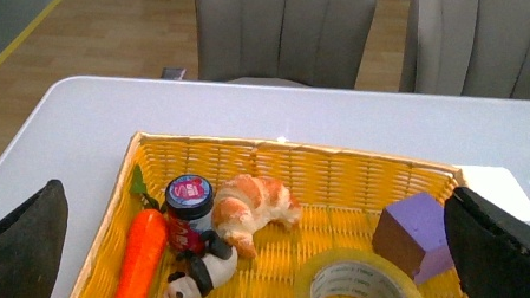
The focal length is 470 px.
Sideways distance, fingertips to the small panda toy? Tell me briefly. Around 0.2 in left.
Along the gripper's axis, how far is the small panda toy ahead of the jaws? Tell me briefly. 8.9 in or so.
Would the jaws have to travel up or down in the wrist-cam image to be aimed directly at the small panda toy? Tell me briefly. Direction: down.
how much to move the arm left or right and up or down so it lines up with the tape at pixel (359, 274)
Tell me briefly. It needs 5.3 in right and 11.4 in down.
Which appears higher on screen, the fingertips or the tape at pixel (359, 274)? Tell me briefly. The fingertips are higher in the 2D image.
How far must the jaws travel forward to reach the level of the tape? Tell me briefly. 8.7 in ahead.
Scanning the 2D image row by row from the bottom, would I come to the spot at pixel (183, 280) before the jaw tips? Yes.
